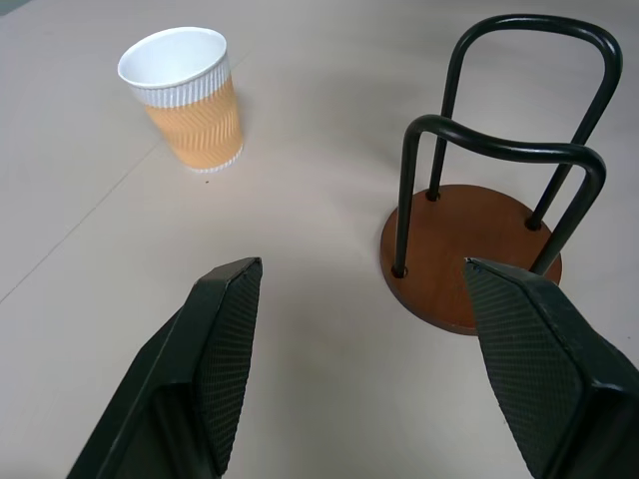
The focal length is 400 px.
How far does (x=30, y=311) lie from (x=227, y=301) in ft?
0.88

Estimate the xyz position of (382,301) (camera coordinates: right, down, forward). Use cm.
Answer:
(3.9, 3.8, 24.3)

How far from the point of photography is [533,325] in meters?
0.07

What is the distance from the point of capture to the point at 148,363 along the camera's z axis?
0.06 metres

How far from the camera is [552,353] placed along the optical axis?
66mm

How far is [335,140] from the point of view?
0.33m

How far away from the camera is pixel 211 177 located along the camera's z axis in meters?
0.32

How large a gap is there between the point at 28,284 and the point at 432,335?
0.28 meters

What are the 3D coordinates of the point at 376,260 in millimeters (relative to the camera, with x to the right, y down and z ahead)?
(38, 13, 260)

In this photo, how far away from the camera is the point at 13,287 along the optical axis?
0.28m

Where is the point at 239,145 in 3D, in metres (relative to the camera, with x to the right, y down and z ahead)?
(-0.067, -0.080, 0.327)

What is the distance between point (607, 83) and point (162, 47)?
0.28 metres

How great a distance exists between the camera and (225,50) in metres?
0.26

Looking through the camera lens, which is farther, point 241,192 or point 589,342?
point 241,192

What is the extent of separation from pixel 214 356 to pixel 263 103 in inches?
13.47

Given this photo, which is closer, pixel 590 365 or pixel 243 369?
pixel 590 365

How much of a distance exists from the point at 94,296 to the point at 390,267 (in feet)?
0.66

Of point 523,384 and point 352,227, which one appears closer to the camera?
point 523,384

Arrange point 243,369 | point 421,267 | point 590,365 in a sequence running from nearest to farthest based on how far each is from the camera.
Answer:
point 590,365
point 243,369
point 421,267

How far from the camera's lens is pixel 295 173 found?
314 mm

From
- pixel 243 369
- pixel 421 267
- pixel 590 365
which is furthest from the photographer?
pixel 421 267

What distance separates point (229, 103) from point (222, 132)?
22 millimetres

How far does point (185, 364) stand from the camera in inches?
2.41
